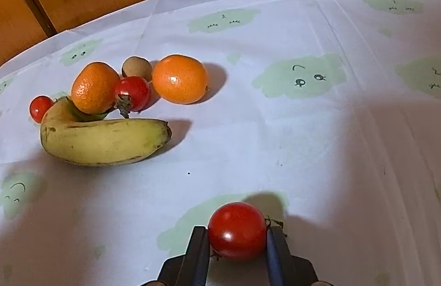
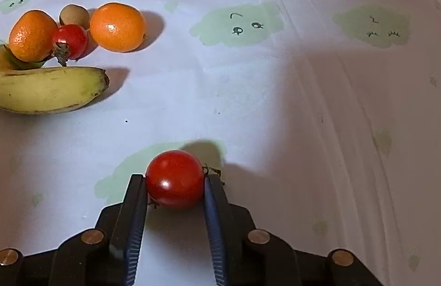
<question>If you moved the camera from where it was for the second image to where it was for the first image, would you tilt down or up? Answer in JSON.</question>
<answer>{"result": "up"}</answer>
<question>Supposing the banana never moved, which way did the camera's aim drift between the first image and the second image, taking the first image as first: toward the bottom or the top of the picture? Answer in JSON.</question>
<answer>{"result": "the bottom"}</answer>
